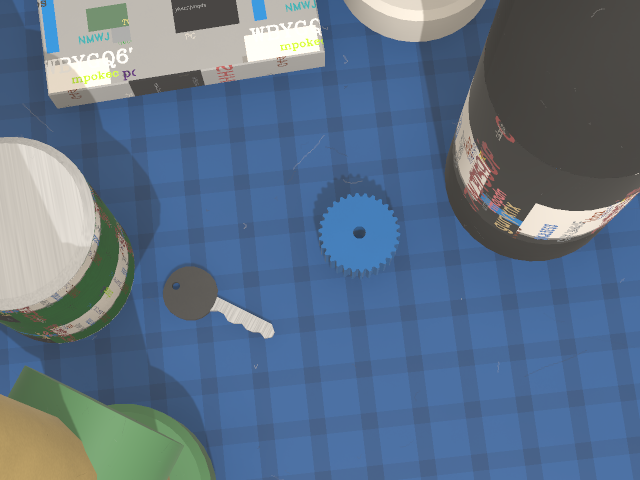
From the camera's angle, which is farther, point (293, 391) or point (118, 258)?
point (293, 391)

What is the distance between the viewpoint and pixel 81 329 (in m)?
0.557

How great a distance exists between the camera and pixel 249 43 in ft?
1.942

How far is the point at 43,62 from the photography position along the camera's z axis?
61.3cm

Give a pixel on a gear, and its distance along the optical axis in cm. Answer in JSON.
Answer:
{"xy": [364, 224], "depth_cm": 57.4}

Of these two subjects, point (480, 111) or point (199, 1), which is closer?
point (480, 111)

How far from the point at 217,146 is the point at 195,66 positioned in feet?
0.140

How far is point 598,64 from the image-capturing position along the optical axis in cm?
35.5

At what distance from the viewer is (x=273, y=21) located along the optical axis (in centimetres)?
59.4

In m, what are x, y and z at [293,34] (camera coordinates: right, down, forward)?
(-0.013, -0.104, 0.593)

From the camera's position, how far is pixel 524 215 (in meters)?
0.510

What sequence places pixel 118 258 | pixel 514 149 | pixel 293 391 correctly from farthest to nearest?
pixel 293 391, pixel 118 258, pixel 514 149

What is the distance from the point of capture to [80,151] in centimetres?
60.3

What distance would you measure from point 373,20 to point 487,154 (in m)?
0.146

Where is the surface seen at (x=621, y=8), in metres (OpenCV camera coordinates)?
(0.087, -0.067, 0.339)

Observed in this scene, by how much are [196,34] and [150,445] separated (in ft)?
0.864

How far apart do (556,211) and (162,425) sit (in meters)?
0.202

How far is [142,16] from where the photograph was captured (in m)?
0.596
